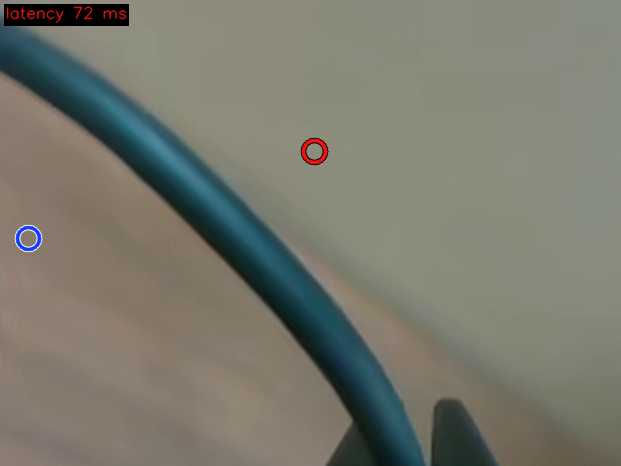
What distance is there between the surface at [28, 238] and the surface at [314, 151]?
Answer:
8.3 inches
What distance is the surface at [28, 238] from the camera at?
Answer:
19.0 inches
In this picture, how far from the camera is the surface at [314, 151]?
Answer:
23.7 inches
